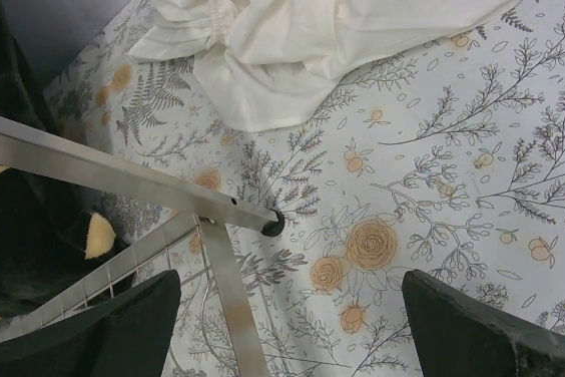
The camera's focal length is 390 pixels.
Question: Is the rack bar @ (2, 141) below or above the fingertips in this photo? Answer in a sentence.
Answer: In the photo, the rack bar @ (2, 141) is above the fingertips.

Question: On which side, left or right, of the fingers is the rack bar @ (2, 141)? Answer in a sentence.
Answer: For alignment with the rack bar @ (2, 141), the direction of travel is left.

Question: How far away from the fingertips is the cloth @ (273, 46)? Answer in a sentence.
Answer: The separation between the fingertips and the cloth @ (273, 46) measures 253 mm.

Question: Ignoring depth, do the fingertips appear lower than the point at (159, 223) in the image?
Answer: Yes.

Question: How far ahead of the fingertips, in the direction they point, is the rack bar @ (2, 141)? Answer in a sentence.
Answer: The gripper's remaining advance to be level with the rack bar @ (2, 141) is 47 mm.

